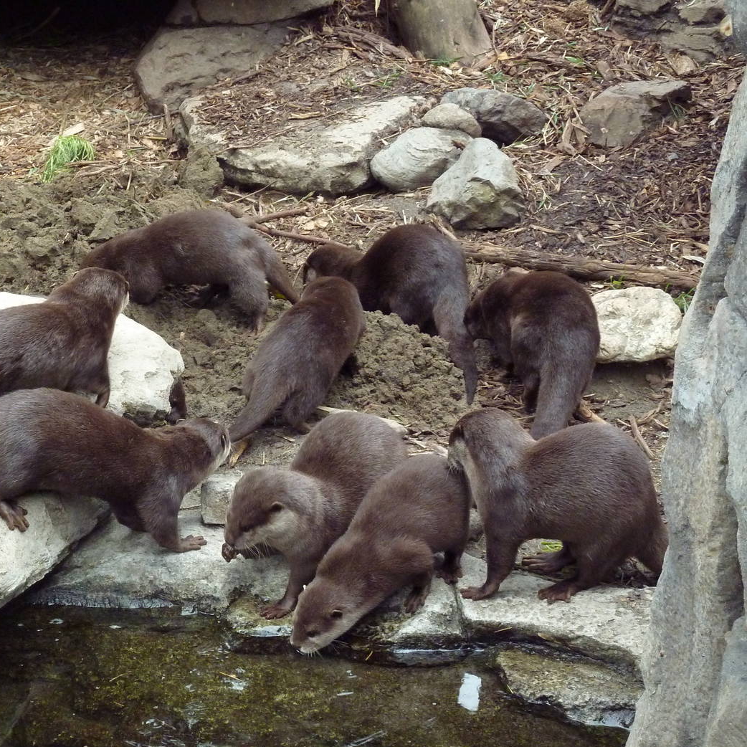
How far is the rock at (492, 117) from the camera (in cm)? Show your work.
Edge pixels: (446, 93), (537, 132)
Real size ≈ 23.3 cm
Size in the image = √((537 - 446)² + (132 - 93)²) = 99 px
Focal length ≈ 2380 px
Depth = focal length × real size / size in the image = 2380 × 23.3 / 99 = 560.1 cm
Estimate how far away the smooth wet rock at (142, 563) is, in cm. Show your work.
Edge pixels: (48, 576), (285, 588)
Real size ≈ 38.3 cm
Size in the image = √((285 - 48)² + (588 - 576)²) = 237 px
Depth = focal length × real size / size in the image = 2380 × 38.3 / 237 = 384.6 cm
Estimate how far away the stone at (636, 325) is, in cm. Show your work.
Edge pixels: (597, 320), (681, 320)
Real size ≈ 16.9 cm
Size in the image = 681 - 597 = 84 px
Depth = focal length × real size / size in the image = 2380 × 16.9 / 84 = 478.8 cm
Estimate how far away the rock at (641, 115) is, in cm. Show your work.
Edge pixels: (591, 142), (685, 81)
Real size ≈ 23.9 cm
Size in the image = √((685 - 591)² + (142 - 81)²) = 112 px
Depth = focal length × real size / size in the image = 2380 × 23.9 / 112 = 507.9 cm
